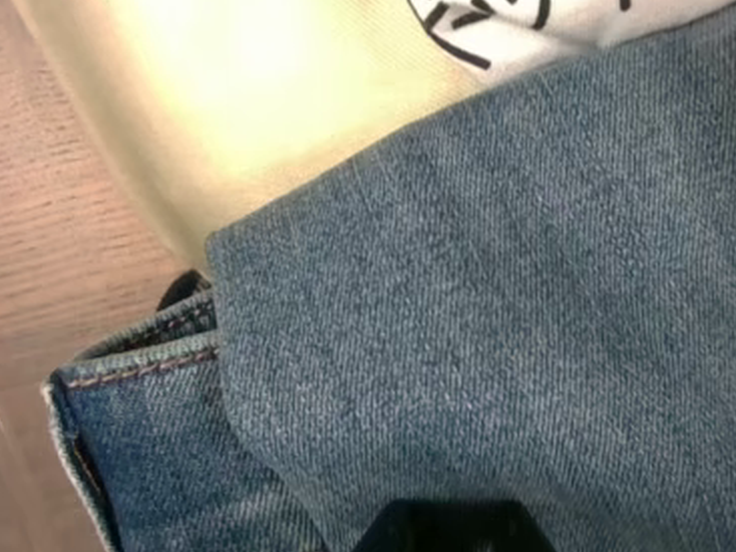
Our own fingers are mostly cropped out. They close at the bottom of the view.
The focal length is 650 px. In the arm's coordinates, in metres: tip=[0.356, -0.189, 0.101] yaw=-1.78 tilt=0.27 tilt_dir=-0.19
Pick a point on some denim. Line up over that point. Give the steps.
Denim: at (680, 302)
Spot straight below the gripper: (456, 535)
Offset right in the picture ≈ 0.032 m
Offset up in the picture ≈ 0.034 m
Picture right, in the arm's axes = (cos(yaw), sin(yaw)) = (cos(-1.78), sin(-1.78)) = (-0.208, -0.978)
Picture up, in the arm's axes = (-sin(yaw), cos(yaw)) = (0.978, -0.208)
Move = offset right × picture right + offset up × picture up = 0.032 × (-0.208, -0.978) + 0.034 × (0.978, -0.208) = (0.027, -0.038) m
Target = tip + move = (0.356, -0.189) + (0.027, -0.038) = (0.383, -0.227) m
Length of the move = √(0.027² + (-0.038)²) = 0.047 m
Already lined up (within 0.02 m)? 0.047 ≥ 0.02, so no
